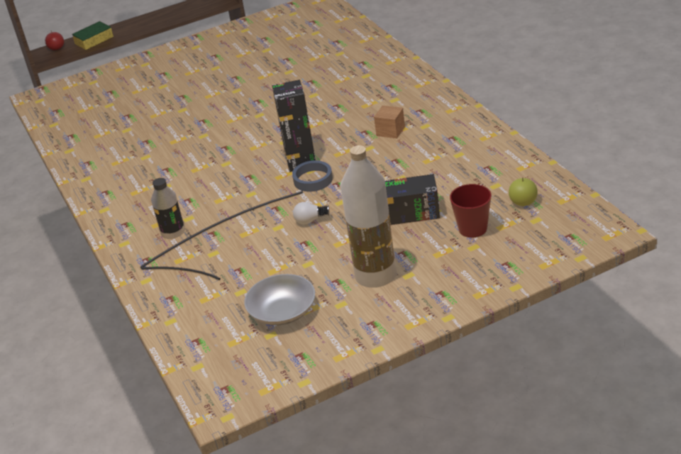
1. Measure how far the bulb at column 309, row 212 and the cup at column 471, row 208 are from each other. [metres] Leave out the unit.
0.37
2. Checking: how far is the cup at column 471, row 208 from my camera right now (metres)? Leave out the unit.
2.30
3. Can you see whether the surface at column 248, row 62 or the bulb at column 309, row 212 is farther from the camera?
surface at column 248, row 62
4. nearer the camera? the surface at column 287, row 159 or the surface at column 380, row 269
surface at column 380, row 269
5. Estimate the distance between the camera and the box at column 294, row 123. [metres] Leave out the unit.
2.57
6. Let me check the distance from the surface at column 328, row 164 to the box at column 294, row 123. [metres] Leave out the unit.
0.13
7. How far does the camera sit from the surface at column 255, row 200 (metres)? Leave out the unit.
2.58
